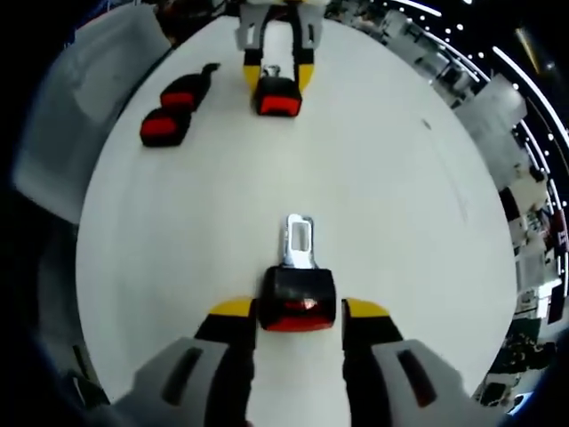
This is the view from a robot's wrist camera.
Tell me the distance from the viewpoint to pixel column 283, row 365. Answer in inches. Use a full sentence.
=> The range from the camera to pixel column 283, row 365 is 4.5 inches.
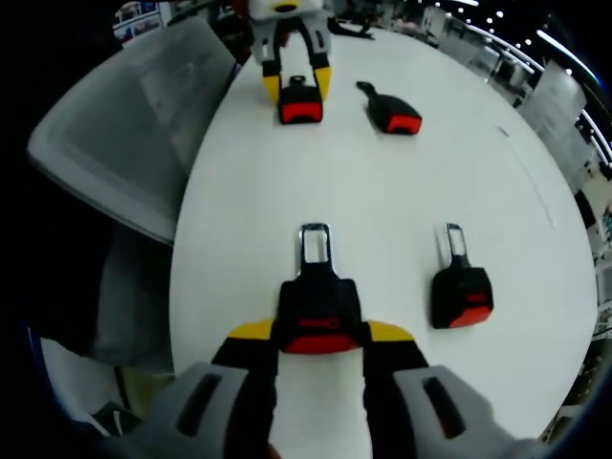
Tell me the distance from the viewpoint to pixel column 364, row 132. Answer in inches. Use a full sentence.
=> The range from the camera to pixel column 364, row 132 is 8.2 inches.
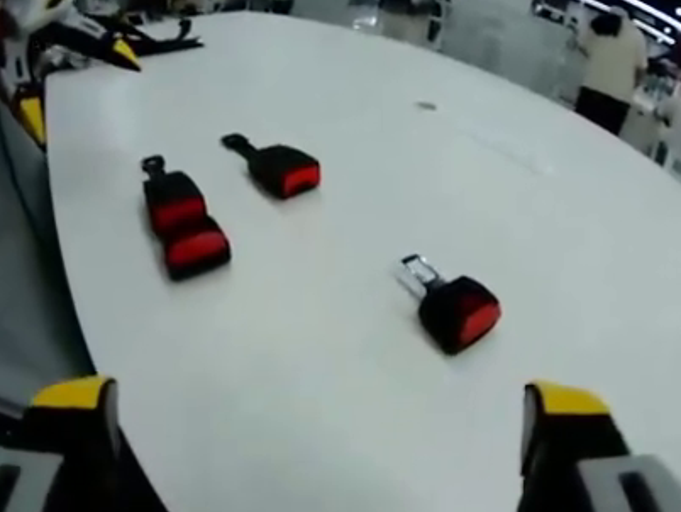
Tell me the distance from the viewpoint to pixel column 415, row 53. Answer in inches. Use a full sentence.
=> The range from the camera to pixel column 415, row 53 is 40.7 inches.
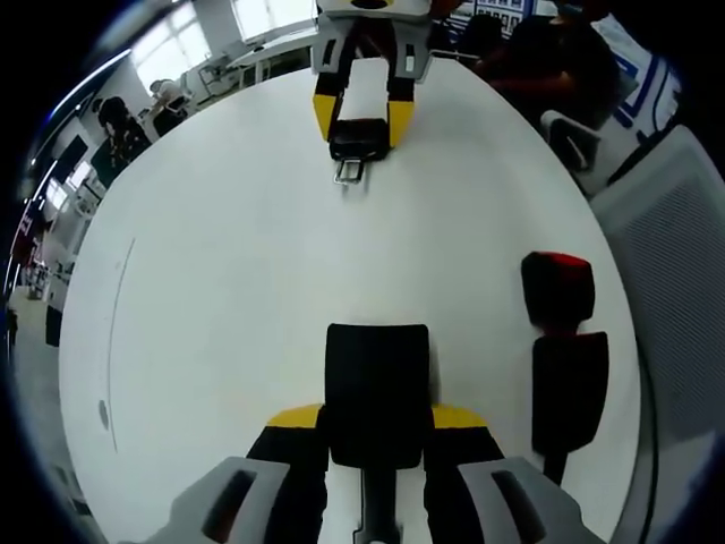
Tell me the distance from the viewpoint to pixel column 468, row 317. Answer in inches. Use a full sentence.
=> The range from the camera to pixel column 468, row 317 is 5.6 inches.
